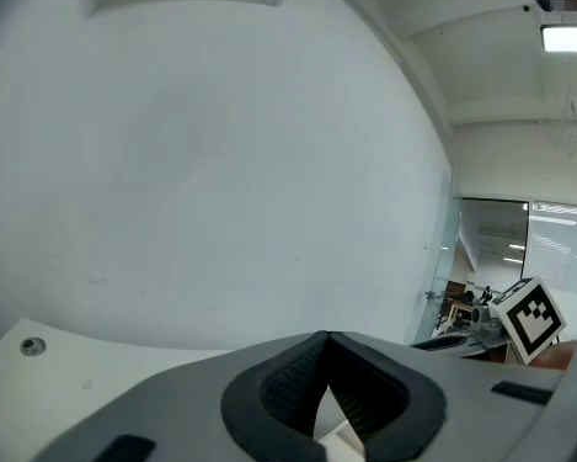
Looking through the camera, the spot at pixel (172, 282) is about 49 cm away.
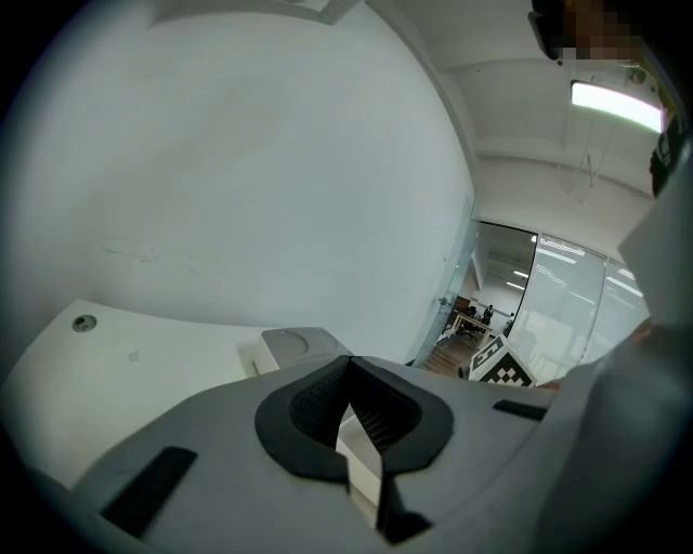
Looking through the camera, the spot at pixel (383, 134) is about 60 cm away.
